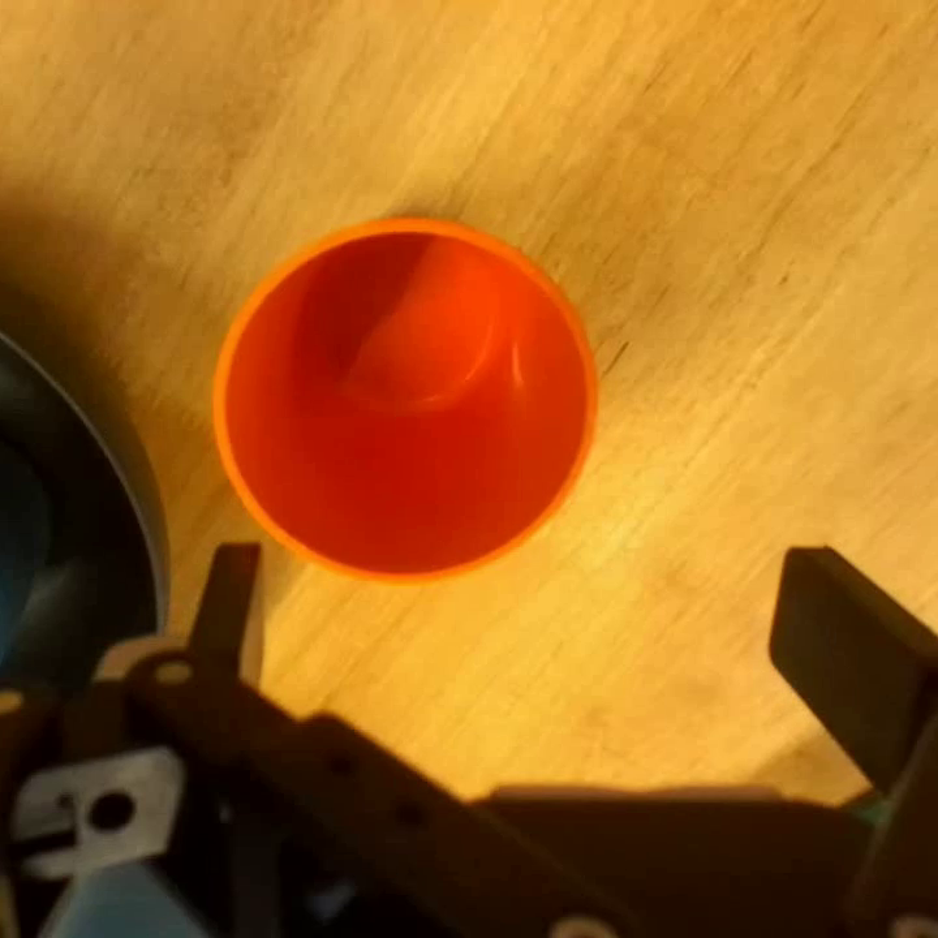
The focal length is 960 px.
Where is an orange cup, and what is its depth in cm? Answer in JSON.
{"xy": [405, 362], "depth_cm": 27.4}
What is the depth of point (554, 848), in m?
0.09
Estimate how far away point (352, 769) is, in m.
0.09
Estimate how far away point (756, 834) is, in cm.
9.0
